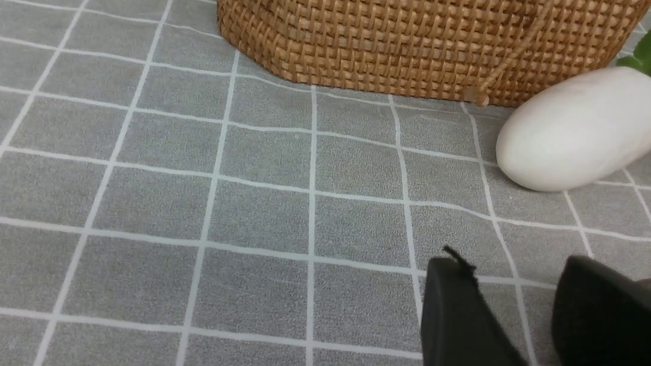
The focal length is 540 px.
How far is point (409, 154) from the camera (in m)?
0.304
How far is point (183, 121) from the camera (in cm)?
28.6
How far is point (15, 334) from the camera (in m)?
0.195
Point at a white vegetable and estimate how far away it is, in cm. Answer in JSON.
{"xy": [593, 123], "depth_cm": 28.0}
